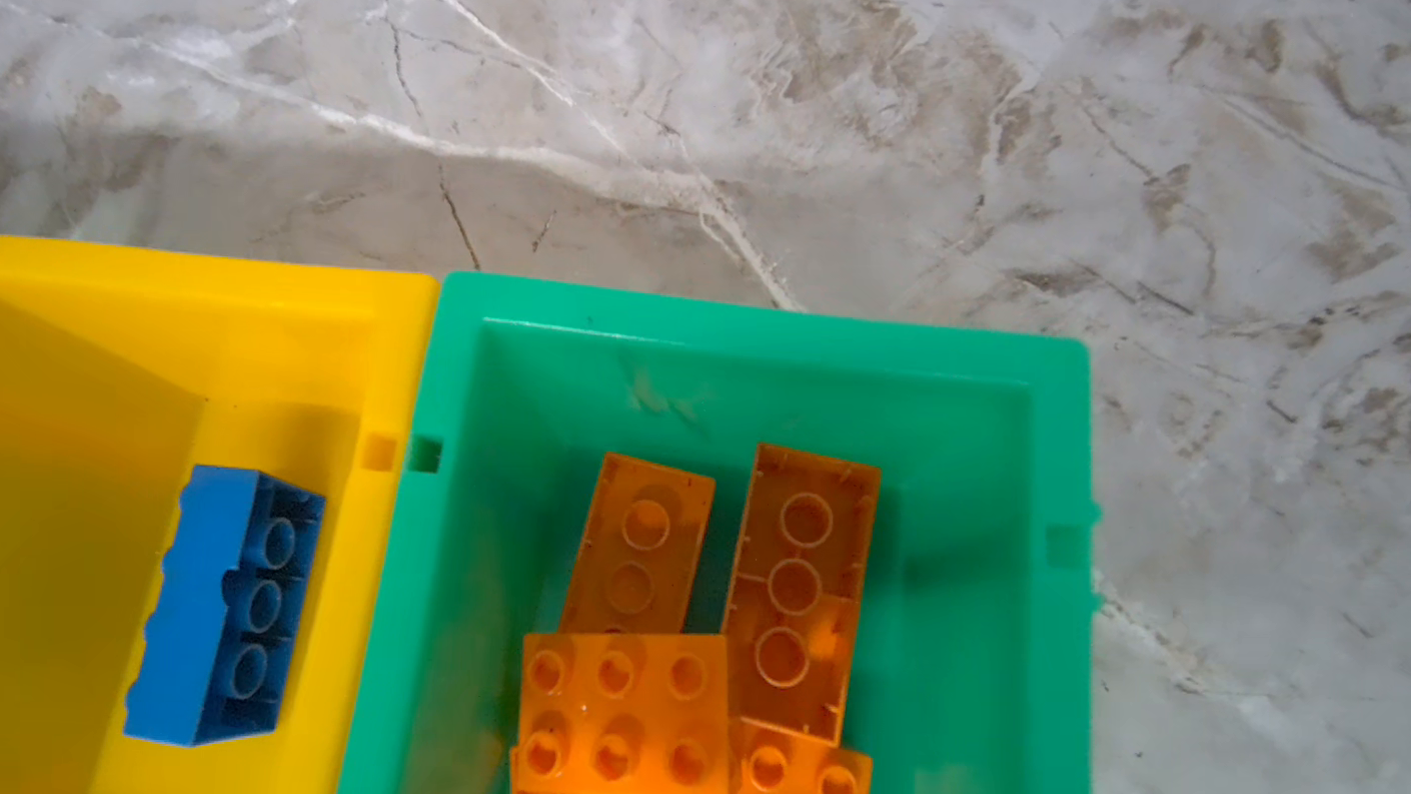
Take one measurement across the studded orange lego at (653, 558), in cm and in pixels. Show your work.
Physical size ≈ 3.1 cm
Endpoints: (582, 541), (696, 569)
Size in pixels = √((696 - 582)² + (569 - 541)²) = 117 px
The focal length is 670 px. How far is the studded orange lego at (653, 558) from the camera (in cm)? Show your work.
Distance = focal length · physical size / size in pixels = 670 · 3.1 / 117 = 17.8 cm
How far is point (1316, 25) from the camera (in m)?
0.211
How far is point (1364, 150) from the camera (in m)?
0.201
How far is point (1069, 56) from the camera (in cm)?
21.8
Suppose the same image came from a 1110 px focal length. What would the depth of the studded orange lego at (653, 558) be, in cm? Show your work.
Distance = focal length · physical size / size in pixels = 1110 · 3.1 / 117 = 29.4 cm
